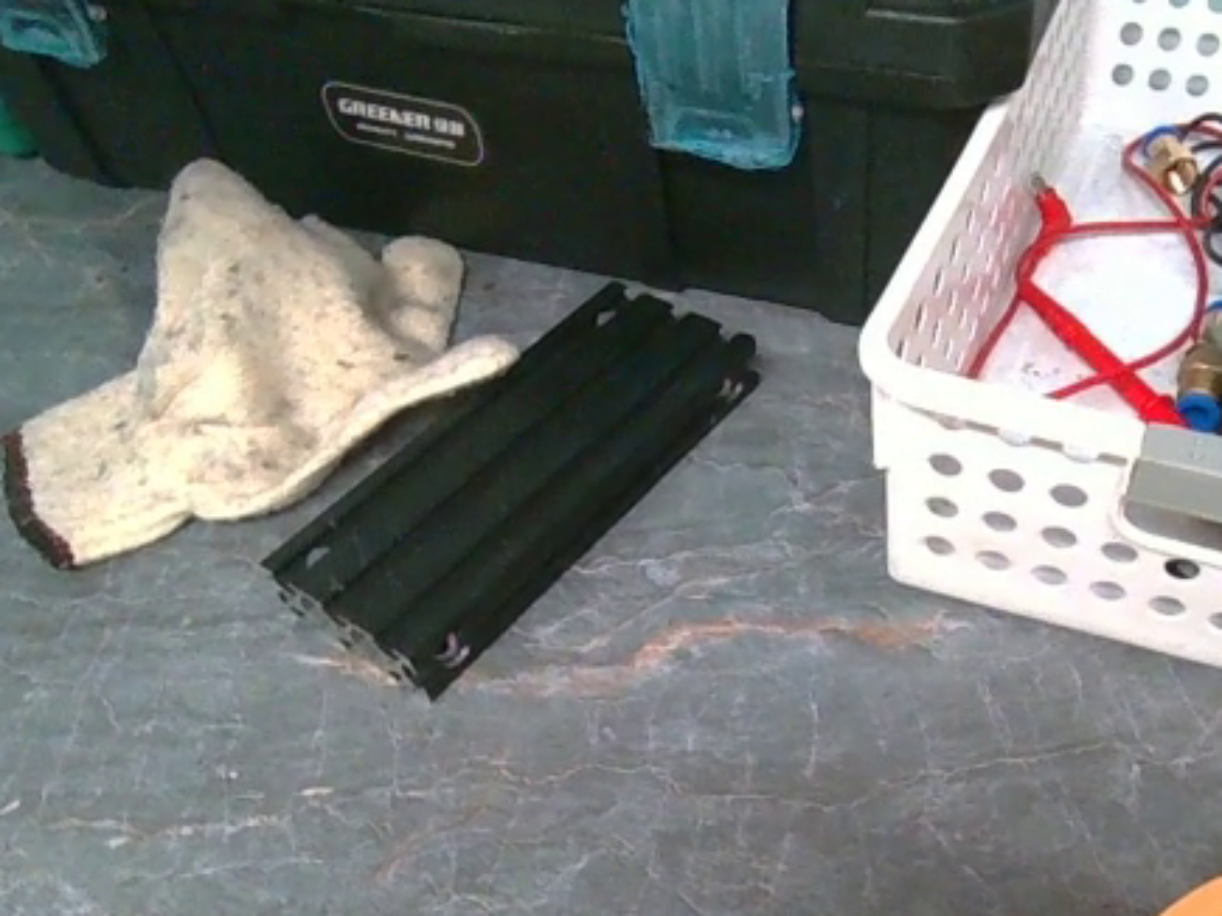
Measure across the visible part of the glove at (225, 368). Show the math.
Actual size: about 8.7 cm
Opposite edges: (154, 255), (303, 494)
Size in the image = sqrt((303 - 154)^2 + (494 - 255)^2) = 282 px
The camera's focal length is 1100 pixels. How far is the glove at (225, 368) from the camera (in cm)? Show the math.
Distance = focal length * actual size / size in the image = 1100 * 8.7 / 282 = 33.9 cm
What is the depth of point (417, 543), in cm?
29.0
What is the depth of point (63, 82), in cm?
39.9
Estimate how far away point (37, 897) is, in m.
0.252
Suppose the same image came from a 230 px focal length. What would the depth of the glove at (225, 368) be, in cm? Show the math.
Distance = focal length * actual size / size in the image = 230 * 8.7 / 282 = 7.1 cm
